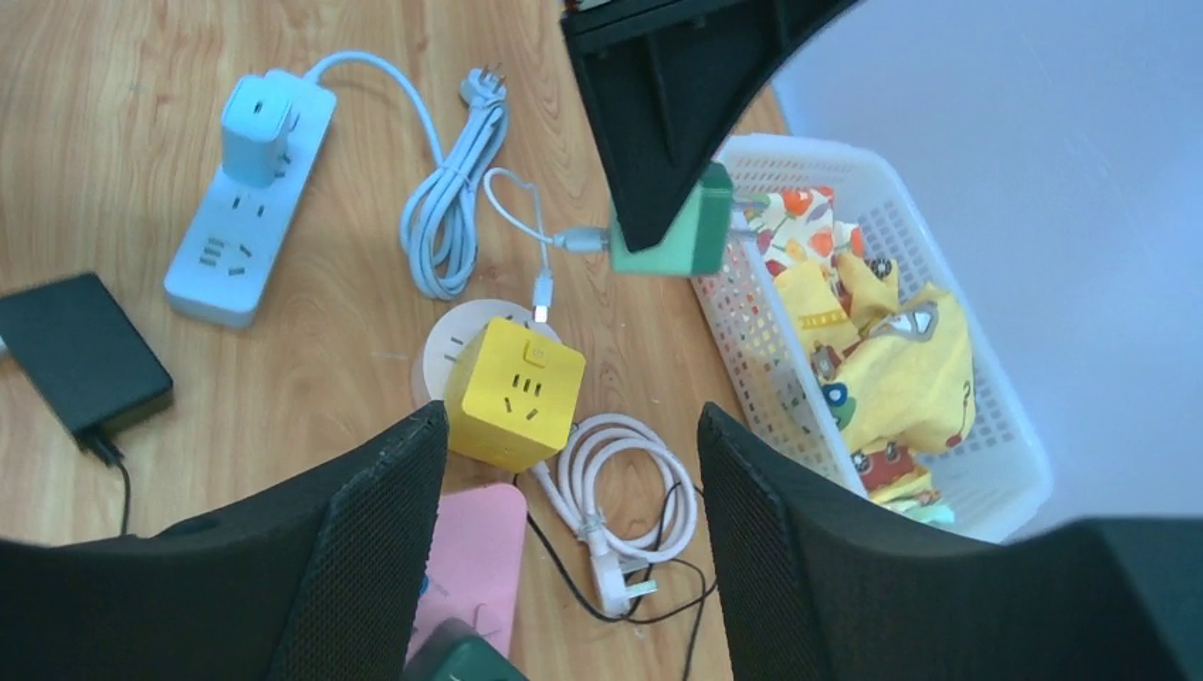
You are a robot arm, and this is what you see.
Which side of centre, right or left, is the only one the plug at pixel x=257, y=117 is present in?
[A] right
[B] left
B
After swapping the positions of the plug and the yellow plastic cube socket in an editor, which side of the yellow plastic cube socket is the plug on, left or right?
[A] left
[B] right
B
